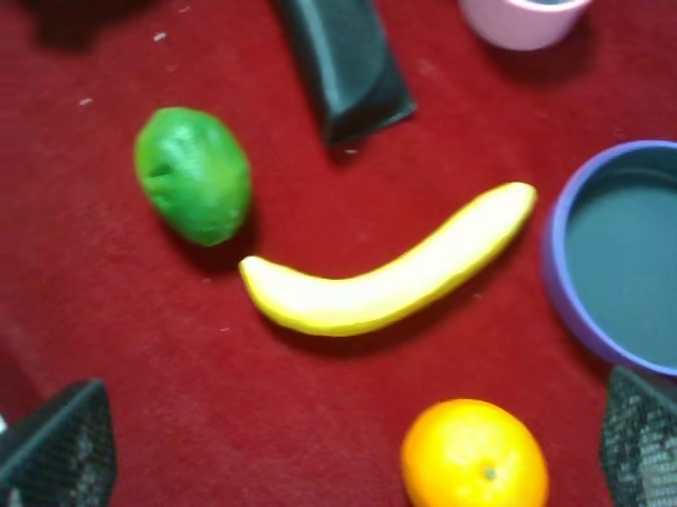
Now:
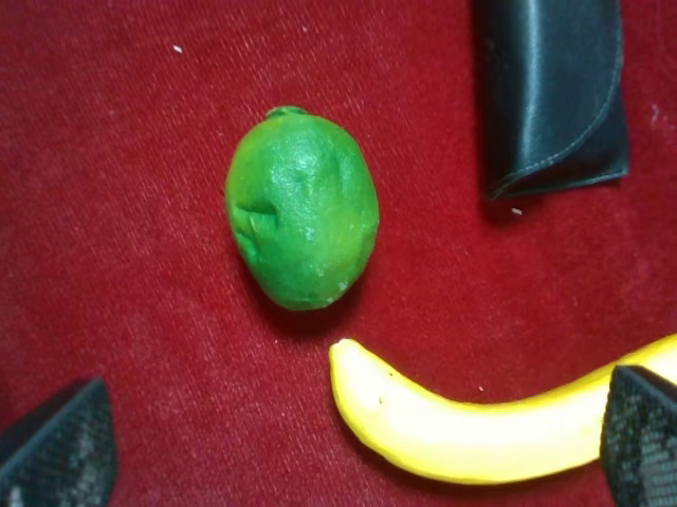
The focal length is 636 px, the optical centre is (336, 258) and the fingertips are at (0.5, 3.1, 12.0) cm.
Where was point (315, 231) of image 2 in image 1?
[200, 173]
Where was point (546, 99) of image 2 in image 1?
[336, 65]
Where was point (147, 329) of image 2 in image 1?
[111, 295]
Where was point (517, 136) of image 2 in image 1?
[324, 92]
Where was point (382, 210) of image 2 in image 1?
[258, 174]
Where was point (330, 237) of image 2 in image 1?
[212, 176]
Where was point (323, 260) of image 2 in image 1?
[212, 194]
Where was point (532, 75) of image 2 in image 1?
[321, 50]
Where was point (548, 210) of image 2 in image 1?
[372, 146]
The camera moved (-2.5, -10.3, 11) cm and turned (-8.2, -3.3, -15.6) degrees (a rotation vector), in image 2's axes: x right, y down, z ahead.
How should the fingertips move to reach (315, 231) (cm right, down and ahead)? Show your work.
Same point in image 1: (200, 173)
Lens distortion: small
Without the rotation = (200, 173) rotated by (8.2, 3.3, 15.6) degrees = (275, 50)
Shift in y = 50 − 231 = -181 px
Pixels from centre = 50 − 258 = -208 px
Depth = (focal length × move down − pixels from centre × move ahead) / shift = (636 × (-10.3) − (-208) × 11) / (-181) = (-6550.8 − (-2288)) / (-181) = -4262.8 / (-181) = 23.6 cm
Right of the camera = (x − centre x) × depth / focal length = (315 − 336) × 23.6 / 636 = -0.8 cm
Down from the camera = (y − centre y) × depth / focal length = (231 − 258) × 23.6 / 636 = -1.0 cm
From the fingertips = (right, down, depth) − fingertips = (-0.8, -1.0, 23.6) − (0.5, 3.1, 12.0) = (-1.3, -4.1, 11.6) cm
Between the fingers? no
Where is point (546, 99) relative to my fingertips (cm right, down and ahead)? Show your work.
Same point in image 1: (336, 65)
Lens distortion: small
Without the rotation = (336, 65) rotated by (8.2, 3.3, 15.6) degrees = (441, -27)
Shift in y = -27 − 99 = -126 px
Pixels from centre = -27 − 258 = -285 px
Depth = (focal length × move down − pixels from centre × move ahead) / shift = (636 × (-10.3) − (-285) × 11) / (-126) = (-6550.8 − (-3135)) / (-126) = -3415.8 / (-126) = 27.1 cm
Right of the camera ≈ 8.8 cm
Down from the camera ≈ -6.7 cm
From the fingertips = (right, down, depth) − fingertips = (8.8, -6.7, 27.1) − (0.5, 3.1, 12.0) = (8.3, -9.8, 15.1) cm
Between the fingers? no
